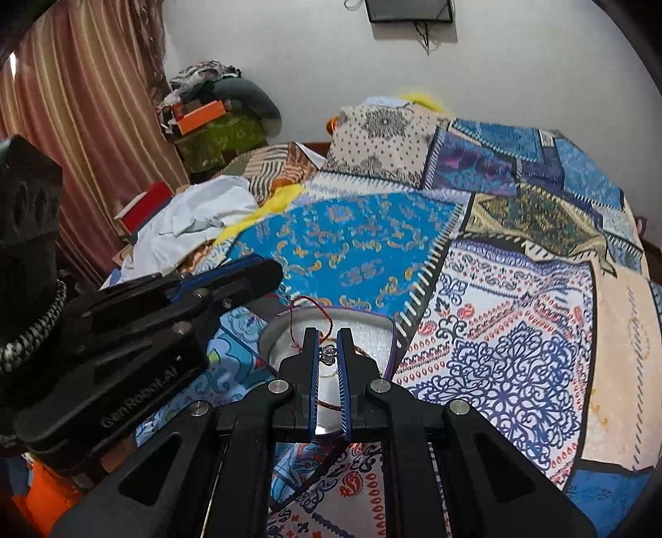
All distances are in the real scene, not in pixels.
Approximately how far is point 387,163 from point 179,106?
4.659 ft

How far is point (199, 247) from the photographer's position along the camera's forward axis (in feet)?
1.946

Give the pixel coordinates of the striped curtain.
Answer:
[83,103]

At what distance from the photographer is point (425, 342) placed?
0.615ft

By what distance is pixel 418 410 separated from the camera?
6.5cm

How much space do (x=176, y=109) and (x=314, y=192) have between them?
136.5 cm

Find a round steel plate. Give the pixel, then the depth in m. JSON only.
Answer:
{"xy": [364, 331], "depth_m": 0.180}

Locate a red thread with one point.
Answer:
(308, 304)

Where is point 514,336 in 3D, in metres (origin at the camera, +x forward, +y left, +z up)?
(0.147, -0.142, -0.047)

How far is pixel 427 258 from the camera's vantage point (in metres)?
0.233

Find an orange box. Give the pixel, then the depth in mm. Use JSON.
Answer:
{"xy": [203, 113], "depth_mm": 1078}

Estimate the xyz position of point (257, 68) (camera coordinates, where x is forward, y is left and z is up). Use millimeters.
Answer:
(1177, 408, 1289)

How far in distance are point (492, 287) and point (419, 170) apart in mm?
323

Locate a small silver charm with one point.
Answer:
(328,353)

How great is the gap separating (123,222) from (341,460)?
1.145 m

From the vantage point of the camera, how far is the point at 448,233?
26.1 centimetres

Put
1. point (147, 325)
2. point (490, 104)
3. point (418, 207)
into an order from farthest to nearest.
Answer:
point (490, 104), point (418, 207), point (147, 325)

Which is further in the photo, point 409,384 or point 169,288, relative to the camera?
point 409,384

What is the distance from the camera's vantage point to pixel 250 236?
0.294m

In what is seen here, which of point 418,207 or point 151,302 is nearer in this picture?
point 151,302

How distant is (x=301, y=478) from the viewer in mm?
130

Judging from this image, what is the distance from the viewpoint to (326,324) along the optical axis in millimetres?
190

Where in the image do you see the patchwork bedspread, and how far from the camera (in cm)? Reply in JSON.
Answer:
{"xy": [496, 331], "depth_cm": 16.2}
